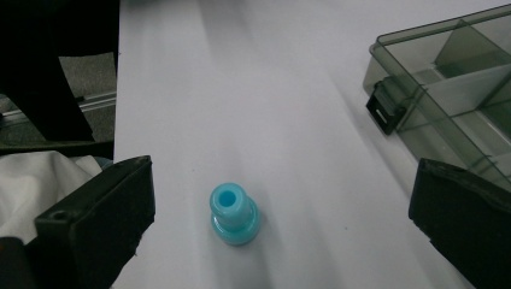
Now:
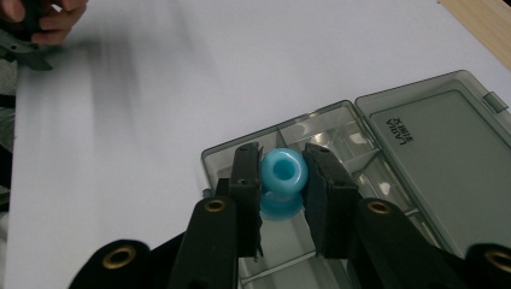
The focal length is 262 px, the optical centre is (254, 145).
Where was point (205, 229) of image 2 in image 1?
on the gripper
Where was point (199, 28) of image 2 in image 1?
out of view
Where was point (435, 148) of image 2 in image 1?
out of view
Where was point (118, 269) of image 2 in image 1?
on the gripper
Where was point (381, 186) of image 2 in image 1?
out of view
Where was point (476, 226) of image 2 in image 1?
out of view
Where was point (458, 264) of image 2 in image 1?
on the gripper
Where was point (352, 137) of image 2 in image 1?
out of view
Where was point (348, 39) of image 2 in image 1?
out of view
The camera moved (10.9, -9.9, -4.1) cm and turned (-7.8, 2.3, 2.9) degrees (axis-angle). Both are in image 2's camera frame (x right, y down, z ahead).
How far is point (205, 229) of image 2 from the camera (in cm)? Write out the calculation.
Same point in image 1: it moves with the camera, so can't triangulate
Estimated depth ≈ 6.2 cm
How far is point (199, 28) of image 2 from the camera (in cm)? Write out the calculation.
Same point in image 1: out of view, so can't triangulate
Estimated depth ≈ 31.6 cm
